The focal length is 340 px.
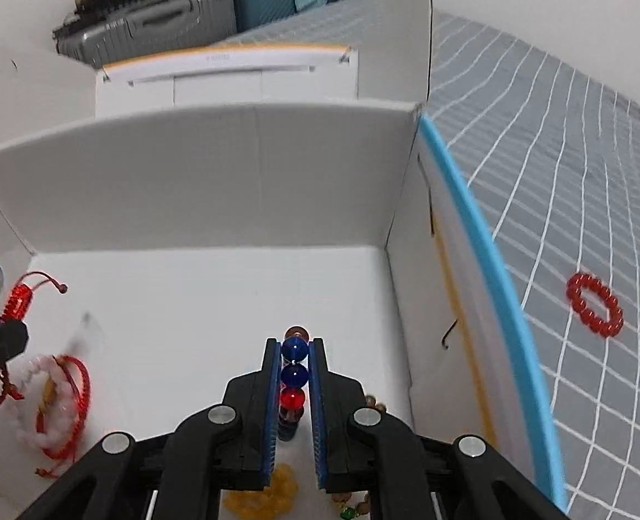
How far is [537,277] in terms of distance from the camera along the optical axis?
0.856ft

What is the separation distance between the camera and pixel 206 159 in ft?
0.629

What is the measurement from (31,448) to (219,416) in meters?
0.208

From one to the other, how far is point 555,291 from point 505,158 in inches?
8.69

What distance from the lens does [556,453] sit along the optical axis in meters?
0.070

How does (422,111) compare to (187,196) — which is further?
(187,196)

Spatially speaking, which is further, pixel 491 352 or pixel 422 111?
pixel 422 111

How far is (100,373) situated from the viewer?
185 mm

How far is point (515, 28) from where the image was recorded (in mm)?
730

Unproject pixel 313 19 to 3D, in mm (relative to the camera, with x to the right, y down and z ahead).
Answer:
(-7, -659, 763)

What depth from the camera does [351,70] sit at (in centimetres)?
36.9

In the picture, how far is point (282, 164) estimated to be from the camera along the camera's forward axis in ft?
0.653

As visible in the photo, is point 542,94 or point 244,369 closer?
point 244,369

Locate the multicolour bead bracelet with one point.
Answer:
[294, 365]

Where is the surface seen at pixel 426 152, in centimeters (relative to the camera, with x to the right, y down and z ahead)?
(5.6, -5.6, 16.5)

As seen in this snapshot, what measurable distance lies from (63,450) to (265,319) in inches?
6.63

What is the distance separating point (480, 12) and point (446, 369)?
1123 mm

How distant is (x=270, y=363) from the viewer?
0.327 feet
